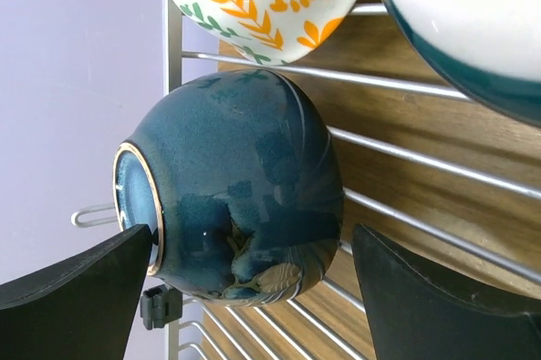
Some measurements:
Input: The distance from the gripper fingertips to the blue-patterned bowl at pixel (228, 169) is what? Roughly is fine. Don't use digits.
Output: Three centimetres.
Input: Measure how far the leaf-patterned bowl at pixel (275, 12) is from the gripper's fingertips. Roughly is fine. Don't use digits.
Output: Nine centimetres.
